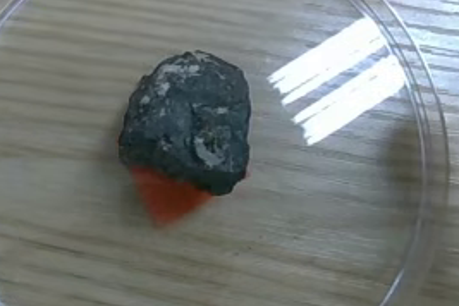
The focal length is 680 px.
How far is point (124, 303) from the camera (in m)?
0.127
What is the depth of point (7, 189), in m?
0.132
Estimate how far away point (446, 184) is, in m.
0.130
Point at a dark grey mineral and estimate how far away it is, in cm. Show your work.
Location: (188, 119)
Opposite edges: (174, 177), (215, 57)
Size in pixels = √((215 - 174)² + (177 - 57)²) = 127 px
Real size ≈ 2.4 cm
Distance from the camera = focal length · real size / size in pixels = 680 · 2.4 / 127 = 12.9 cm
